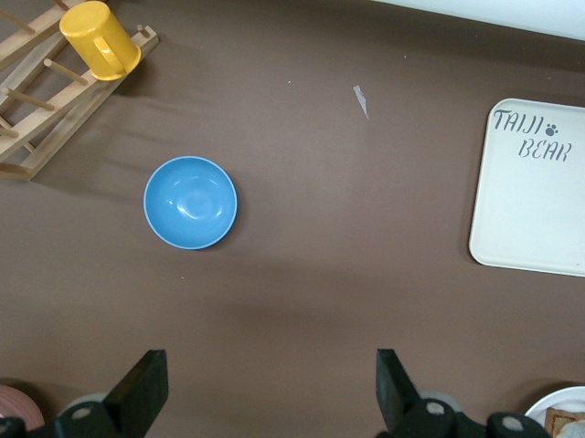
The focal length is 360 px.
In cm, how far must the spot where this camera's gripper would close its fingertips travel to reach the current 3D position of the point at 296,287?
40.7

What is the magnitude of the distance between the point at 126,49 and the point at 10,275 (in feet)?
1.323

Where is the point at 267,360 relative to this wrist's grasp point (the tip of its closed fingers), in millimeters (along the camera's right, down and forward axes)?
(-36, 163, 411)

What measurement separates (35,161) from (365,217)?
518 mm

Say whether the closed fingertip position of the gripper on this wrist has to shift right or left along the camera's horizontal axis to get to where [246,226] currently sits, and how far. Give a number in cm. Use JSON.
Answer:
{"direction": "left", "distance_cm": 6.8}

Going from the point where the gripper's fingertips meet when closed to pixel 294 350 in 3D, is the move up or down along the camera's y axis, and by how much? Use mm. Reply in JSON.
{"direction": "down", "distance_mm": 146}

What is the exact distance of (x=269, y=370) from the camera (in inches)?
22.70

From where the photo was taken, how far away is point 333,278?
568 millimetres

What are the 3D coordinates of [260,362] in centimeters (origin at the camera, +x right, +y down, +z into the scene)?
(-5.8, 22.8, 57.6)

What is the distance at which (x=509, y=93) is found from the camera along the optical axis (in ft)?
1.816

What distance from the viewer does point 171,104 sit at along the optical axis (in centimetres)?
54.9

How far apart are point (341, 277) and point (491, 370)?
0.295 meters

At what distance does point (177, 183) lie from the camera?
53.5 centimetres

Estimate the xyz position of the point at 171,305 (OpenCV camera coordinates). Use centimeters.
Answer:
(-20.0, 13.3, 56.9)

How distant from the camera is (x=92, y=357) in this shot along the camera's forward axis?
573 millimetres

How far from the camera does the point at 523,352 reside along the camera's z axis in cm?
57.9

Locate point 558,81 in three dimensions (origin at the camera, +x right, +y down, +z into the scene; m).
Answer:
(0.414, -0.223, 0.553)

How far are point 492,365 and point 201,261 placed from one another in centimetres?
50.6

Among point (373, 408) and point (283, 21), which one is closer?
point (283, 21)

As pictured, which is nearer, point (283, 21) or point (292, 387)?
point (283, 21)

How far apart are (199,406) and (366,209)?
423 millimetres

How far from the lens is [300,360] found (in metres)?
0.576

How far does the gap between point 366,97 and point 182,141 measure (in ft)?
0.974

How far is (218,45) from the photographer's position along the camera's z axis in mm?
544
